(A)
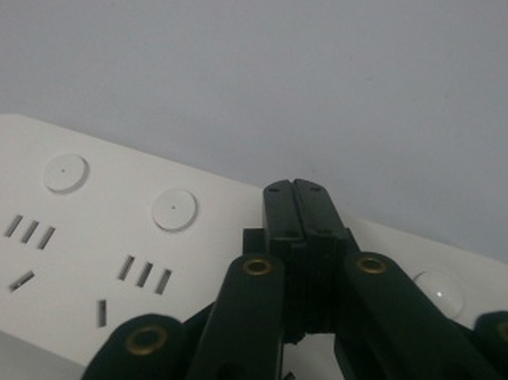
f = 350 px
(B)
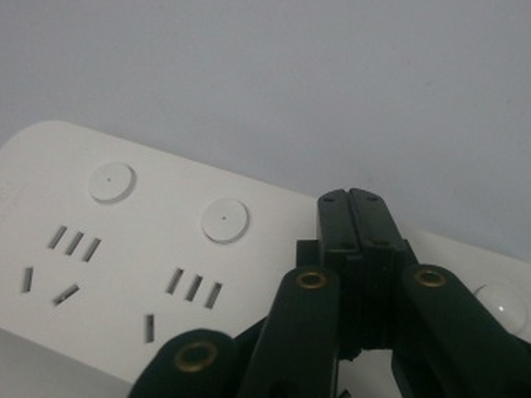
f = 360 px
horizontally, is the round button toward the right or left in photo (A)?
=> Left
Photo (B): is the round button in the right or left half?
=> Left
